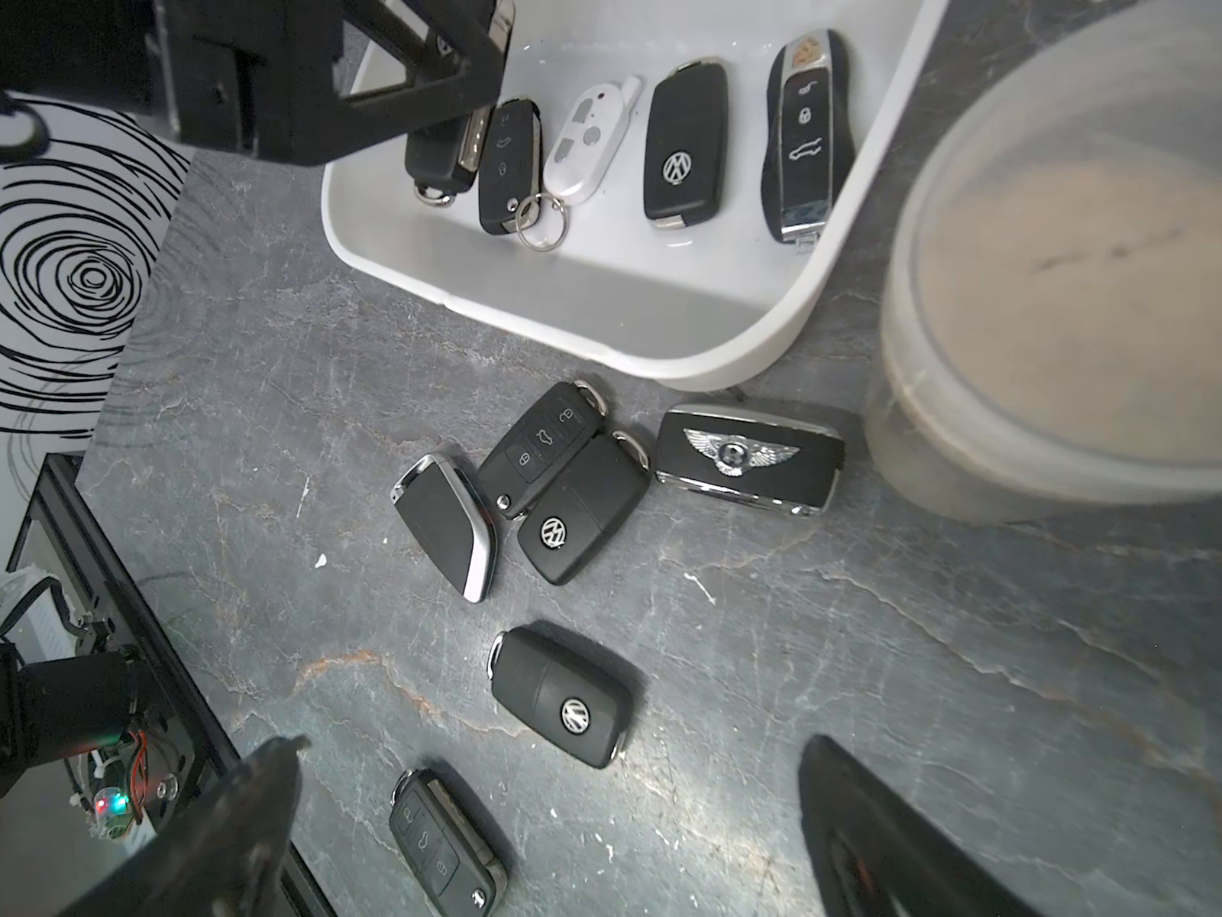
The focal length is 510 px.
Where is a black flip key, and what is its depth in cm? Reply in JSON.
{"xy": [583, 507], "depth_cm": 22.3}
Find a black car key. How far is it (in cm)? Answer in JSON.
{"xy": [547, 685], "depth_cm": 21.8}
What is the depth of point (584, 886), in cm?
21.6
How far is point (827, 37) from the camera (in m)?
0.20
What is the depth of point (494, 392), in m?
0.28
